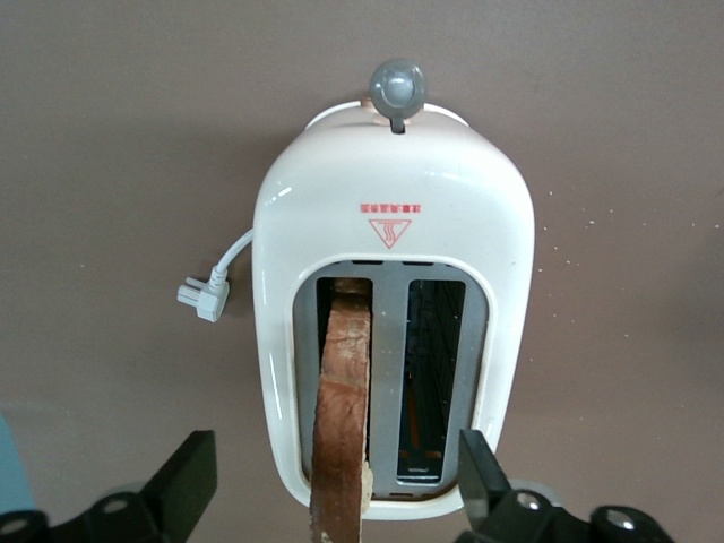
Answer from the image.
Query: is the camera less than 5 inches away from the bread slice located at (343, 396)
Result: Nope
Query: The toaster located at (390, 226) or the surface at (194, 398), which one's closer?
Result: The toaster located at (390, 226)
Query: How much farther from the viewer is the surface at (40, 350) than the surface at (562, 223)?
Result: Around 2.4 inches
